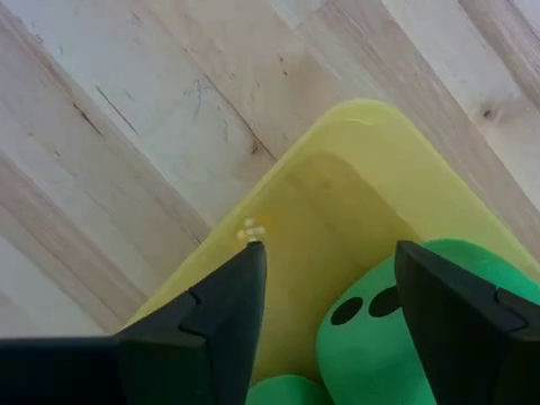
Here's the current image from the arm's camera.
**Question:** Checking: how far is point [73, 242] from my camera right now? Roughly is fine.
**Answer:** 18 cm

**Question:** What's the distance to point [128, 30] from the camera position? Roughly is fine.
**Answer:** 17 cm

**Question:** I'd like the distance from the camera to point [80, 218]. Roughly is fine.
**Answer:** 18 cm

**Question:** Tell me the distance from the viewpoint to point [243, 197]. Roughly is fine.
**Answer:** 18 cm

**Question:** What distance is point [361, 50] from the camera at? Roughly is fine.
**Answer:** 17 cm

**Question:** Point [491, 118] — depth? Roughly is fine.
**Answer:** 18 cm

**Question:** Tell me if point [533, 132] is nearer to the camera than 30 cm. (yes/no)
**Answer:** yes

